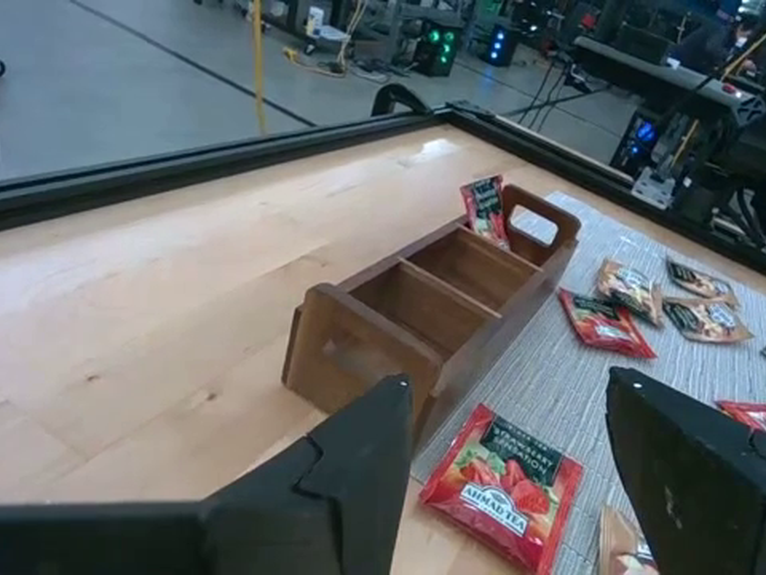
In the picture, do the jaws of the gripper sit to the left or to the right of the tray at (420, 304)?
right
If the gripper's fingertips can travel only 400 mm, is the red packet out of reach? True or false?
false
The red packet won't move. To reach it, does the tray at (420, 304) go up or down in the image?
down
